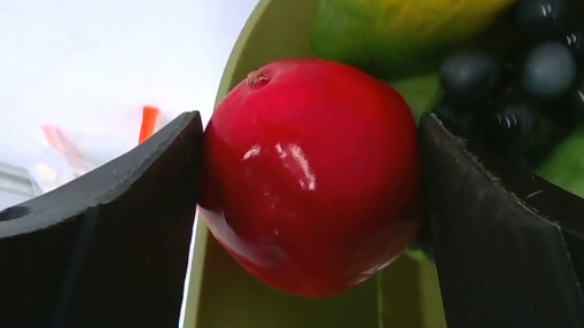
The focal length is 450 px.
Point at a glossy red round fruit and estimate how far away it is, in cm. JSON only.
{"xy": [311, 197], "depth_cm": 10.8}
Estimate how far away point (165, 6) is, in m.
0.258
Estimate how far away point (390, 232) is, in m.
0.119
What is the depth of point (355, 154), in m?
0.111
